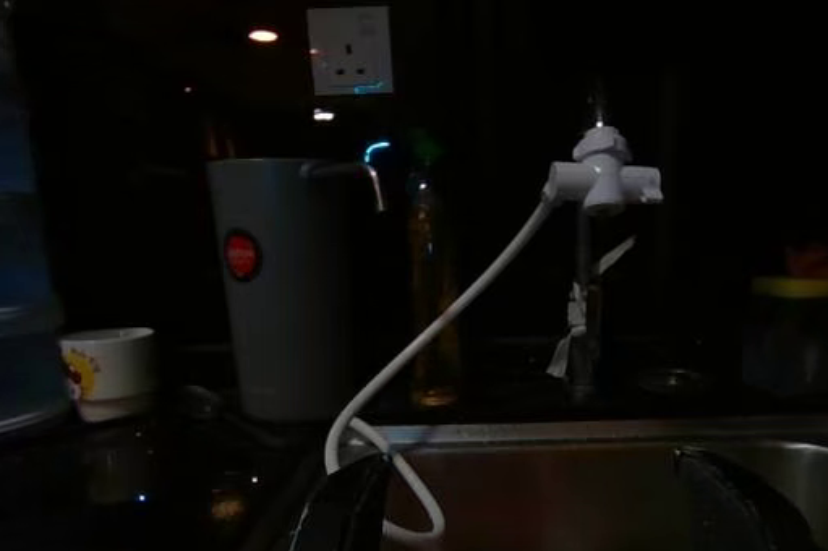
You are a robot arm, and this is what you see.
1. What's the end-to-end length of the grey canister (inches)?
~9.2 inches
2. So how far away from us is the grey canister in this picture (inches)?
~22.3 inches
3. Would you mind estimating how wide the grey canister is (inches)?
~4.2 inches
